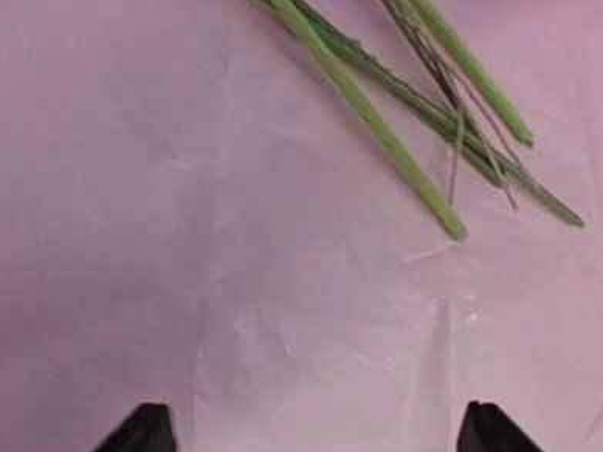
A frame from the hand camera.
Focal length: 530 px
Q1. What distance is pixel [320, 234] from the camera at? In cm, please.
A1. 19.7 cm

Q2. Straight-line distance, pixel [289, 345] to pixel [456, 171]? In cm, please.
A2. 9.9 cm

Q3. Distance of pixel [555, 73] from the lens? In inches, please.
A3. 9.5 in

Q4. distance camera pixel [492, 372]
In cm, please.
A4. 21.1 cm

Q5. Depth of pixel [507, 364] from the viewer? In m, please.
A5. 0.213 m

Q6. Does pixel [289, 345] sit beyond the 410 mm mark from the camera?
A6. no

